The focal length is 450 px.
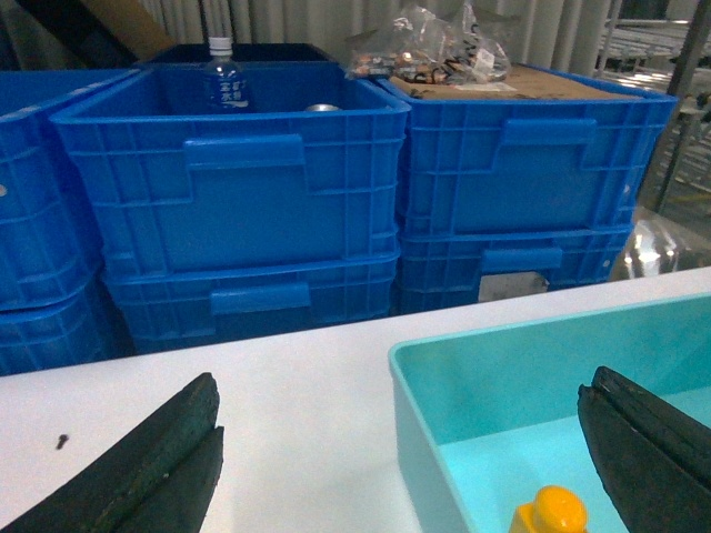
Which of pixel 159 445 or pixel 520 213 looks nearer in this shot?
pixel 159 445

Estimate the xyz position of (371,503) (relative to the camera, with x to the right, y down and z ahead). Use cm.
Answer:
(0.6, 15.5, 31.0)

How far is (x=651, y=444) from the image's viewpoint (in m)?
0.082

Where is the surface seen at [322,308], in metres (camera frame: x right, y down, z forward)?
(-0.046, 0.034, 0.519)

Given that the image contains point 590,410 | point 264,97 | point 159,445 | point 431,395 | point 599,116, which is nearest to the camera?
point 159,445

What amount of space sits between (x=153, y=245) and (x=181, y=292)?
2.22 inches

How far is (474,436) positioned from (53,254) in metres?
0.393

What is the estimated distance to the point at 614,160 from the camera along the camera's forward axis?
1.775 ft

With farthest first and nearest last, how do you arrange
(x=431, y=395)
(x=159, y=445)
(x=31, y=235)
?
(x=31, y=235) → (x=431, y=395) → (x=159, y=445)

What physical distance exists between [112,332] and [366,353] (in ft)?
0.945

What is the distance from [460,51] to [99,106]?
19.91 inches

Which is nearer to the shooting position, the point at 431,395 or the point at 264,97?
the point at 431,395

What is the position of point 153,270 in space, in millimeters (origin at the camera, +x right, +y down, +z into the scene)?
(-213, -8, 461)

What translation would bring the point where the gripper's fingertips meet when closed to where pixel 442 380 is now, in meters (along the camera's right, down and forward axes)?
(0.045, 0.047, 0.209)

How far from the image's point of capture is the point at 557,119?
49.7 centimetres

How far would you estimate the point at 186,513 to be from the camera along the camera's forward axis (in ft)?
0.284

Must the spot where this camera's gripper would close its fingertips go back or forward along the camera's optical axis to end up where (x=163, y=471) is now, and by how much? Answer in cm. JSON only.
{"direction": "back", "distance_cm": 2.3}

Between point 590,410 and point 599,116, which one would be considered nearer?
point 590,410

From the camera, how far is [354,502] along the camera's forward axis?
311mm

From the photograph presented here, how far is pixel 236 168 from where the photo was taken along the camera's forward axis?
1.375 feet

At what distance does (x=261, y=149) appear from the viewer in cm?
40.1

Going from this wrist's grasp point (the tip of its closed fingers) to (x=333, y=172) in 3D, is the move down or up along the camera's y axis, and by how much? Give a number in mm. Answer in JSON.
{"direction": "up", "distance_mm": 126}

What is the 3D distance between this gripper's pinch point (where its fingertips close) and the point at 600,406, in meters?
0.043

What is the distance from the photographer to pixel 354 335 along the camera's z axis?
465 mm

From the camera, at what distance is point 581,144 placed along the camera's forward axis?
0.520 meters

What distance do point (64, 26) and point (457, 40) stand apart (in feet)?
2.931

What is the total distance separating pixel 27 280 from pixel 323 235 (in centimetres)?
26.9
